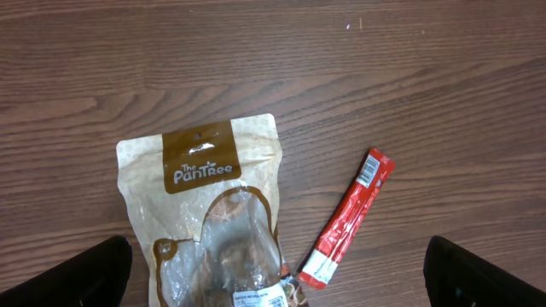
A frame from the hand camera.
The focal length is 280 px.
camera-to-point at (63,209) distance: 0.26 m
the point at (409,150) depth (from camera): 0.32 m
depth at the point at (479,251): 0.32 m
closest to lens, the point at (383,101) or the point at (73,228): the point at (73,228)
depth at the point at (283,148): 0.29 m
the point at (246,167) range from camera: 0.26 m
